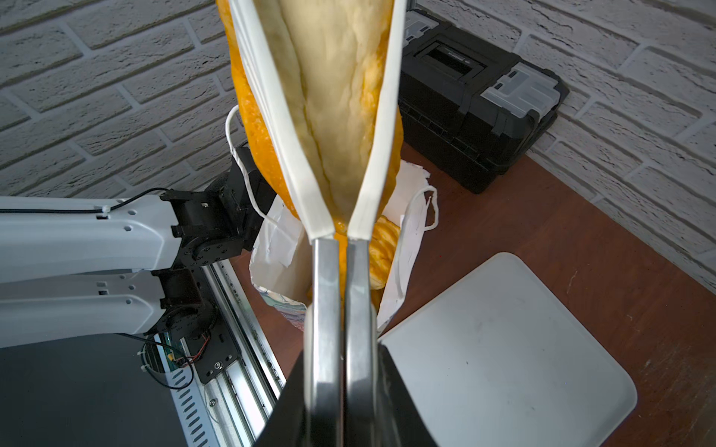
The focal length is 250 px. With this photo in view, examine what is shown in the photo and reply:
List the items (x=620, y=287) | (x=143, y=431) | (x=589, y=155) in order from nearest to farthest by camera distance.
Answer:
1. (x=143, y=431)
2. (x=620, y=287)
3. (x=589, y=155)

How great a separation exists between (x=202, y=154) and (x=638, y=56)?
832 millimetres

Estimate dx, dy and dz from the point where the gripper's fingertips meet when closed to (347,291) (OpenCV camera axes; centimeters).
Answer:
(0.0, -3.2, -2.5)

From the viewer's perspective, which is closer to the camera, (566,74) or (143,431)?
(143,431)

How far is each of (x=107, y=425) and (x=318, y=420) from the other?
0.55m

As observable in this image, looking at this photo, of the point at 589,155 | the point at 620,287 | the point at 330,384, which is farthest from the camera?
the point at 589,155

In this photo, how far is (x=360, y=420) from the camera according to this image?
0.207 feet

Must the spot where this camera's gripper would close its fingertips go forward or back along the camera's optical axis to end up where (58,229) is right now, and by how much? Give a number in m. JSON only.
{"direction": "forward", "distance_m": 0.106}

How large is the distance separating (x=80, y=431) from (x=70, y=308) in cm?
28.5

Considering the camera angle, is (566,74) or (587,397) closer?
(587,397)

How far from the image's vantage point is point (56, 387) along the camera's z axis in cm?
40.9

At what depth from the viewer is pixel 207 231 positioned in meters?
0.28

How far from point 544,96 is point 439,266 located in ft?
1.09

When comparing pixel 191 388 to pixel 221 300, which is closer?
pixel 191 388

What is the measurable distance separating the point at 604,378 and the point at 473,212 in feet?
1.05

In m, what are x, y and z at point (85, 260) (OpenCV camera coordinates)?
(-0.231, 0.035, 0.224)

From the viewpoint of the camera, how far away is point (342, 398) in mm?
65

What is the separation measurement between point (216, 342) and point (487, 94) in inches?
24.80

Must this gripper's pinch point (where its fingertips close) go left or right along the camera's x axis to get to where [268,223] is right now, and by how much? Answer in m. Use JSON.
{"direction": "left", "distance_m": 0.079}

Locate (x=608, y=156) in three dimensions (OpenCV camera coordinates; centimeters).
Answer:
(50.7, -11.2, 48.3)

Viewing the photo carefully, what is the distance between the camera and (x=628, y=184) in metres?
0.48

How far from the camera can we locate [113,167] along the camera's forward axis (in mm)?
505

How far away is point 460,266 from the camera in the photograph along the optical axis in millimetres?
493

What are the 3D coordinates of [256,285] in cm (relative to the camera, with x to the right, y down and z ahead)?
(-7.8, 5.4, 21.9)

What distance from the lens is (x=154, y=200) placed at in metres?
0.26

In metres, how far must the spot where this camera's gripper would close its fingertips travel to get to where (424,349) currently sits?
0.39

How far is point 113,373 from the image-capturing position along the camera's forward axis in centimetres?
41.9
